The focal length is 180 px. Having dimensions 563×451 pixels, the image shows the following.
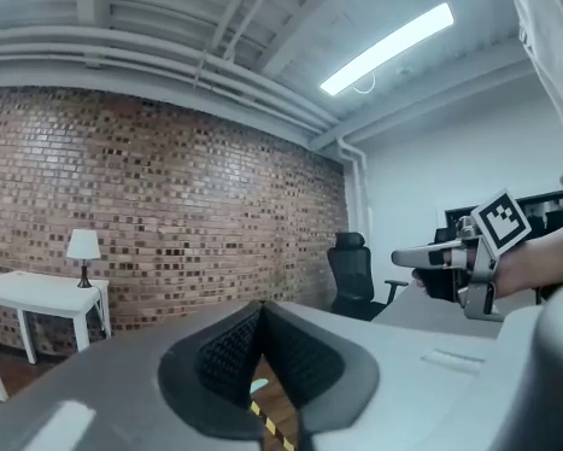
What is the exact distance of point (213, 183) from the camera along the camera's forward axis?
5.146 ft

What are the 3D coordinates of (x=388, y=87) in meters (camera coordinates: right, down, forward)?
(1.424, -1.713, 1.808)

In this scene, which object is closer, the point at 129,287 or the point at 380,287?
the point at 129,287

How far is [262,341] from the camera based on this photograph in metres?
0.103

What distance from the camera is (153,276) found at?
120.1 cm

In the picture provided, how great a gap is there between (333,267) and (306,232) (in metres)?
0.675

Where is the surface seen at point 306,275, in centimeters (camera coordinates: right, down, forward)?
(31.3, 61.2, 220.8)

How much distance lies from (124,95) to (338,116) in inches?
107.59

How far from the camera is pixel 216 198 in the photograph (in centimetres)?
157.8

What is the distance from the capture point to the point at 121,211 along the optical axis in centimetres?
107.1

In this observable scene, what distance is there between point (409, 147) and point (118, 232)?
3.289 meters

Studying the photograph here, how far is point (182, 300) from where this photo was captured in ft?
4.339

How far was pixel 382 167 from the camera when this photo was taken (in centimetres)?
237.6

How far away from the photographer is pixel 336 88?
53.18 inches

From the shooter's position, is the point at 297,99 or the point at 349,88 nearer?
the point at 297,99

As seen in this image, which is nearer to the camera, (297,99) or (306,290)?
(297,99)

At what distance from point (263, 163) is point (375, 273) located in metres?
2.100
